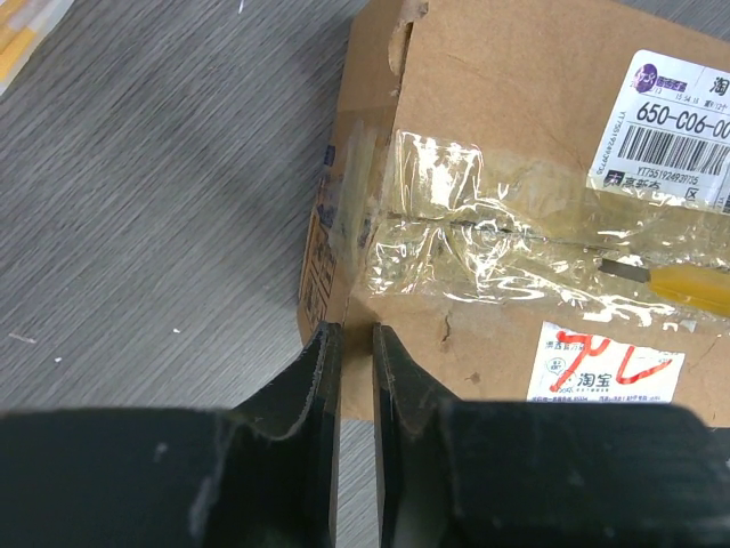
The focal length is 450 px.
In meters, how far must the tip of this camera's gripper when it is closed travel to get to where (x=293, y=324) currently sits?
0.095

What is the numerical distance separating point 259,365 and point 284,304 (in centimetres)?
3.8

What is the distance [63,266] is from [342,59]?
0.157 m

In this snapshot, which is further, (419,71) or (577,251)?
(577,251)

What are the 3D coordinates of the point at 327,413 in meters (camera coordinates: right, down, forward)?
(-0.008, 0.027, 0.089)

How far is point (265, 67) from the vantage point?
19.5 centimetres

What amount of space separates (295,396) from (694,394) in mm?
196

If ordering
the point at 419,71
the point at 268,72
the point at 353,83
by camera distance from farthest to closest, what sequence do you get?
the point at 268,72
the point at 353,83
the point at 419,71

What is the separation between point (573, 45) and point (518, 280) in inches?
2.90

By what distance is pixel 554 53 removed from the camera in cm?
13.0

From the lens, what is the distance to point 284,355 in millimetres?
242

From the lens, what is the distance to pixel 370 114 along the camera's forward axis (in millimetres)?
142

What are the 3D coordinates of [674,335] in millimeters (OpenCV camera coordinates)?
(127, 24, 182)

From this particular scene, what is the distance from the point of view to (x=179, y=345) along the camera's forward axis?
0.226 meters

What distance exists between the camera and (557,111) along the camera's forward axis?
0.450 ft

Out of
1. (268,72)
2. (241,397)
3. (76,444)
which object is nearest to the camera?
(76,444)

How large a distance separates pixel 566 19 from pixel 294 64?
4.53 inches

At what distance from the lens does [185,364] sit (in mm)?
230

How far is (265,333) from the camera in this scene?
23.5cm

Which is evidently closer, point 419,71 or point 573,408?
point 573,408

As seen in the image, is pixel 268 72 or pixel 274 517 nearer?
pixel 274 517

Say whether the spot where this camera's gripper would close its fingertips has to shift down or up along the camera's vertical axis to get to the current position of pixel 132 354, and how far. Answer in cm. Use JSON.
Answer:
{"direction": "down", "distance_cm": 2.1}

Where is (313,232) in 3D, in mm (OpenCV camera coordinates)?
(-26, -21, 218)

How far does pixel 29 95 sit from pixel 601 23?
20.9 cm

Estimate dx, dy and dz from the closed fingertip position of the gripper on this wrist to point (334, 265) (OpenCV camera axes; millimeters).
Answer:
(-8, -22, 14)

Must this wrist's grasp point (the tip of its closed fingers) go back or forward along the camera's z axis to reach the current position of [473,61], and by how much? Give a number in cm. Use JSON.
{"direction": "back", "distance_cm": 2.5}

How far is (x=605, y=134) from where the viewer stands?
0.144 meters
